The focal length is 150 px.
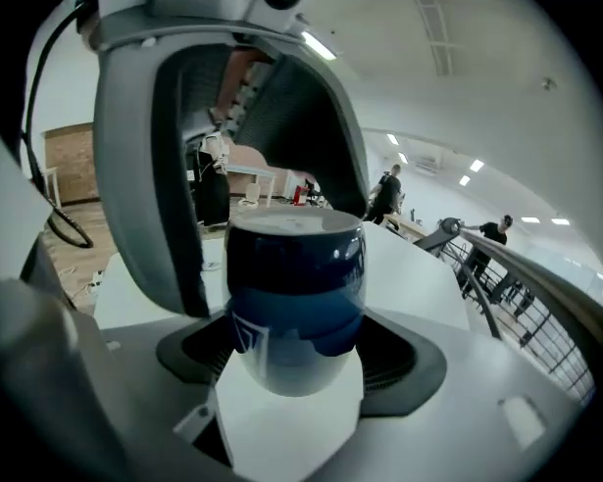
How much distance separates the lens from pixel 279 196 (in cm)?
414.0

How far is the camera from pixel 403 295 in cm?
32.7

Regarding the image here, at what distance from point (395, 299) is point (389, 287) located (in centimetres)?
4.2

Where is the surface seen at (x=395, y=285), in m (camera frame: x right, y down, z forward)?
(0.256, 0.122, 0.357)

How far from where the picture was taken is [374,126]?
224.2 centimetres

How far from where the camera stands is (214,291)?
207 millimetres

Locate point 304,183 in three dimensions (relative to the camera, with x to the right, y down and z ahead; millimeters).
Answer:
(91, -1716, 4234)

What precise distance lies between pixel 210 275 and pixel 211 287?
0.090 feet

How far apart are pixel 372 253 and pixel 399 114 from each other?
10.077 ft

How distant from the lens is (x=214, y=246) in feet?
0.984

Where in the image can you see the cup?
(297,283)

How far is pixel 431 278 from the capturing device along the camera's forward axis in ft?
1.484

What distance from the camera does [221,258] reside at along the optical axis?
0.275 meters

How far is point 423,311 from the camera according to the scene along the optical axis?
11.18 inches
